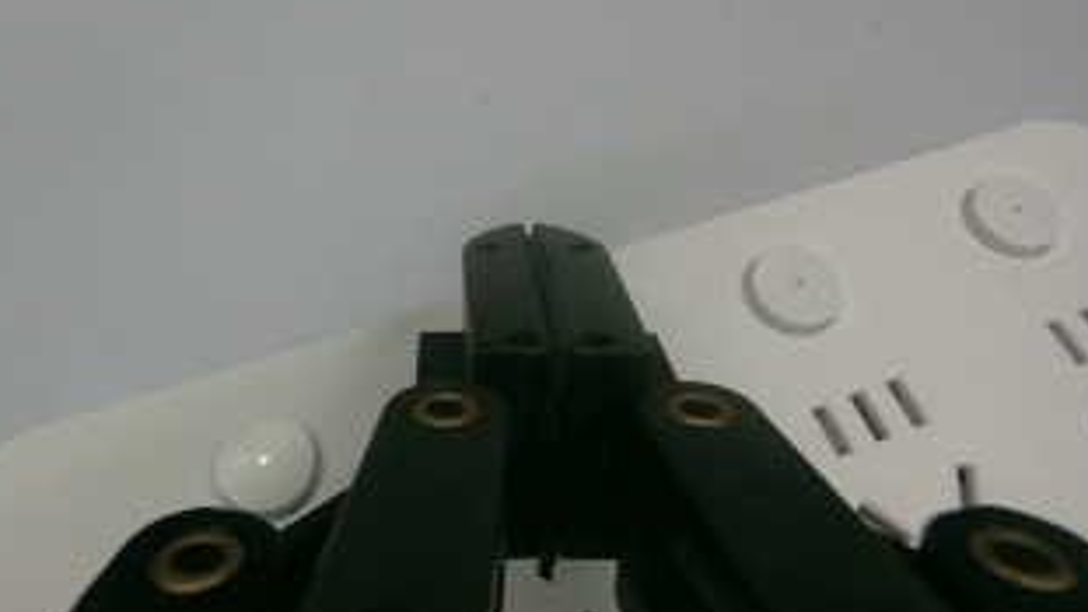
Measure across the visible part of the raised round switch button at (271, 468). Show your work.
Actual size ~ 1.4 cm
Endpoints: (215, 468), (316, 468)
Apparent size = 316 - 215 = 101 px
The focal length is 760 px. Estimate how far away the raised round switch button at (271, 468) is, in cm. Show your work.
Distance from the camera = focal length * actual size / apparent size = 760 * 1.4 / 101 = 10.5 cm
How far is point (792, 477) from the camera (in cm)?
6.6
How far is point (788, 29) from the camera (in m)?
0.191
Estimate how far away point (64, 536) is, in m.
0.102
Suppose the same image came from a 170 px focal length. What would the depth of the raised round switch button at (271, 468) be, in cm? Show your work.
Distance from the camera = focal length * actual size / apparent size = 170 * 1.4 / 101 = 2.4 cm
